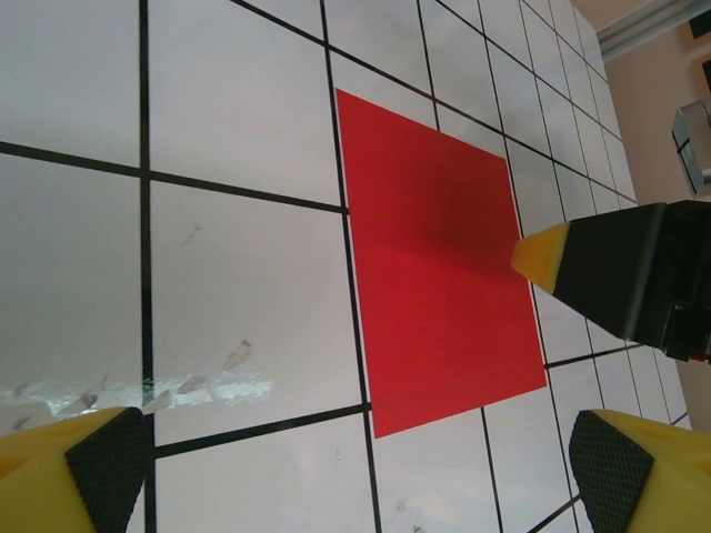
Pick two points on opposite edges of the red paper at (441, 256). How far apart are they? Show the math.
Real span: about 18.8 cm
Edges: (427, 128), (460, 412)
Span in the image = sqrt((460 - 427)^2 + (412 - 128)^2) = 286 px
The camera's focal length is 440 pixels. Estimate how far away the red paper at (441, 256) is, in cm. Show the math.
Distance = focal length * real span / span in the image = 440 * 18.8 / 286 = 28.9 cm
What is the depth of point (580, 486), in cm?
8.8
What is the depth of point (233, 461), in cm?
16.4
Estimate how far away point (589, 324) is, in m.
0.424
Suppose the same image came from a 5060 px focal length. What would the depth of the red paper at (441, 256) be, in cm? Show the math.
Distance = focal length * real span / span in the image = 5060 * 18.8 / 286 = 332.6 cm
